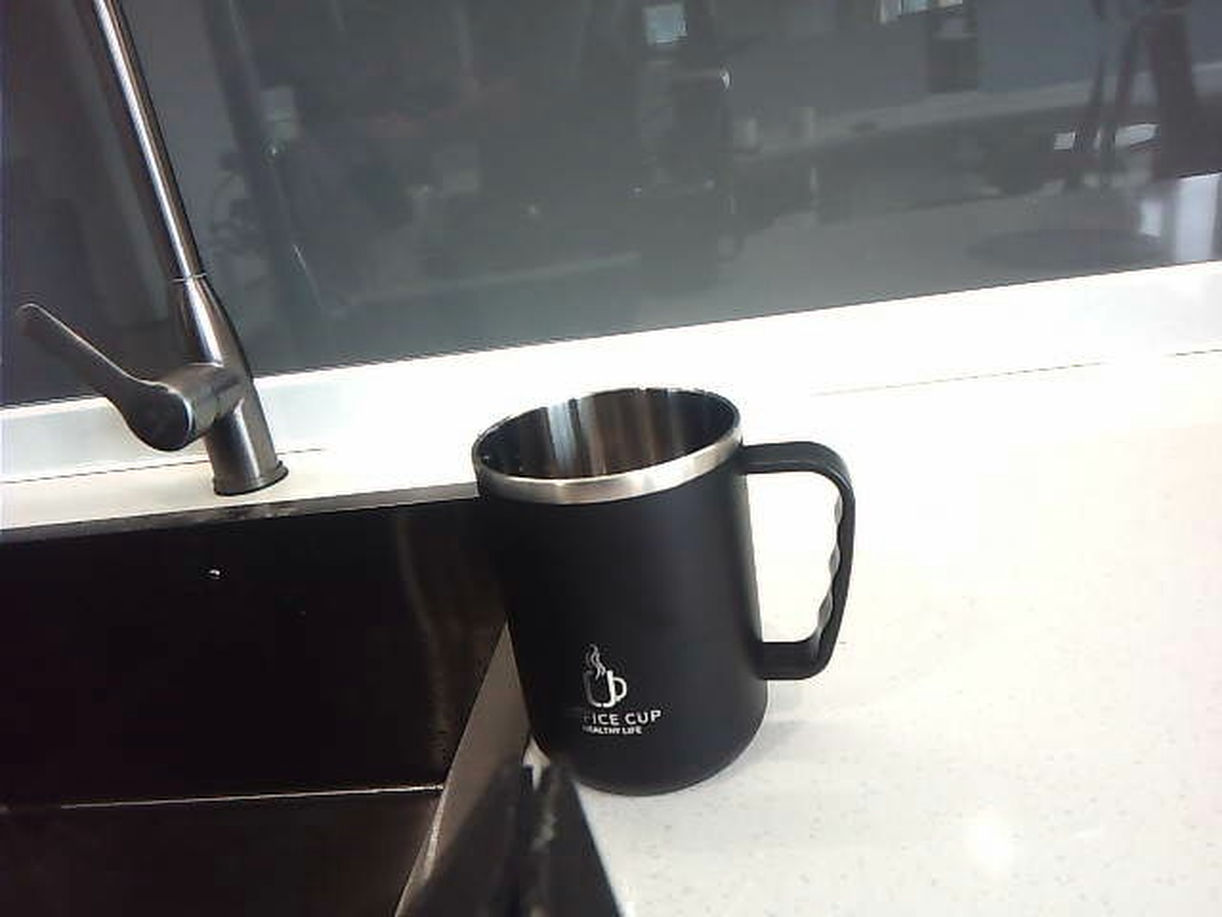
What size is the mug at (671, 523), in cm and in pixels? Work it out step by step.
Physical span ≈ 12.5 cm
Endpoints: (641, 391), (728, 763)
Span in pixels = √((728 - 641)² + (763 - 391)²) = 382 px
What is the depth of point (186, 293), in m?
0.551
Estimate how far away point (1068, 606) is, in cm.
33.6
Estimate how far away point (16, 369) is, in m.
0.662
